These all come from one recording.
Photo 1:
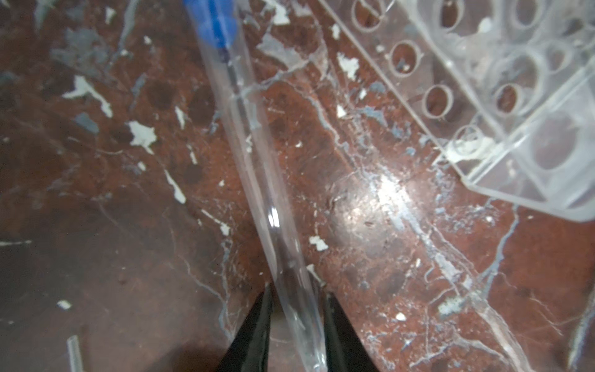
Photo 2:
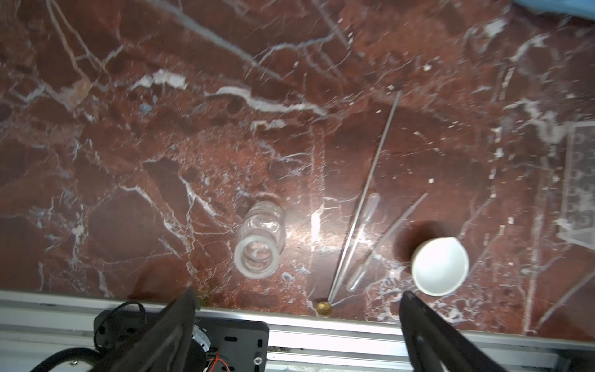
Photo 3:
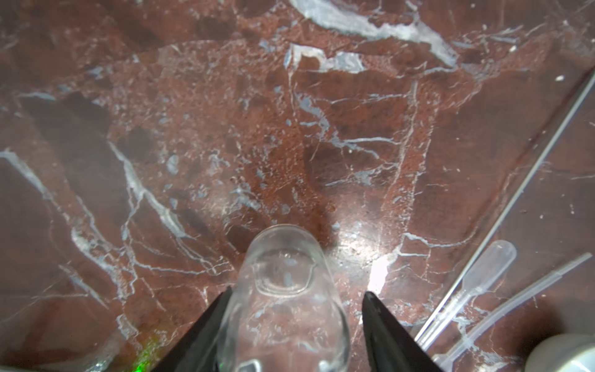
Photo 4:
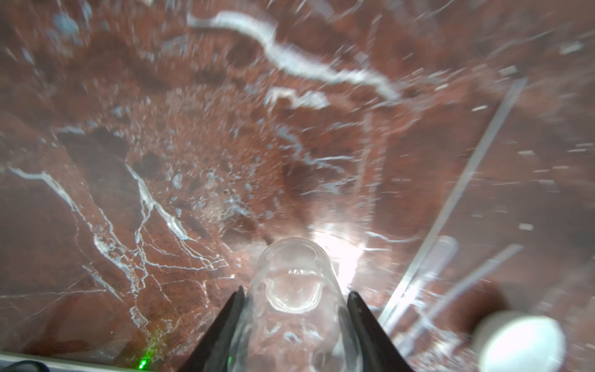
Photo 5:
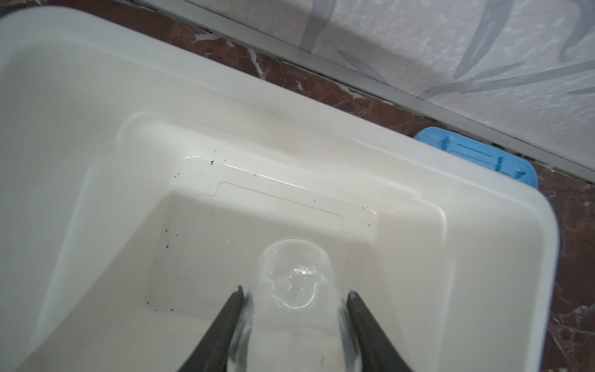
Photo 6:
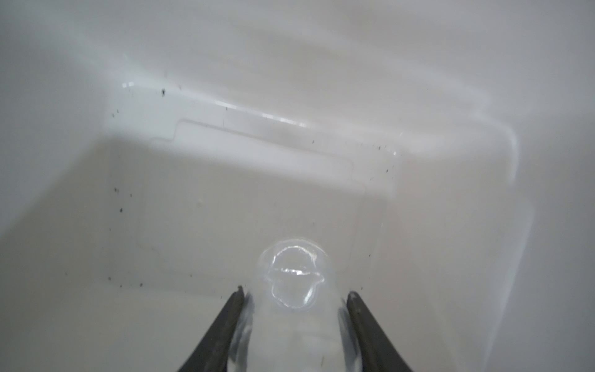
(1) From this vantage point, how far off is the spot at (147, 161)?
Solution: 0.188 meters
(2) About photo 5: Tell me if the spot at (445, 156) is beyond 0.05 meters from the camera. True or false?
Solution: True
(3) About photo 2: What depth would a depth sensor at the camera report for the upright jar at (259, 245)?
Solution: 0.168 meters
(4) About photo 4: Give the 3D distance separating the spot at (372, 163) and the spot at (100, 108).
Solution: 0.165 meters
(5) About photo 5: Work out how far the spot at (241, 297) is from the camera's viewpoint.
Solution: 0.089 meters
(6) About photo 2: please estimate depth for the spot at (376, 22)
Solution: 0.210 meters
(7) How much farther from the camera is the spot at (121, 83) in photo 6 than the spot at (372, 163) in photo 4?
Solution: 0.037 meters
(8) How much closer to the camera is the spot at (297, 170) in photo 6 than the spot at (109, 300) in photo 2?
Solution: 0.037 meters
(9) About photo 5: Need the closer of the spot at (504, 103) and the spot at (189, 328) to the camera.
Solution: The spot at (189, 328)
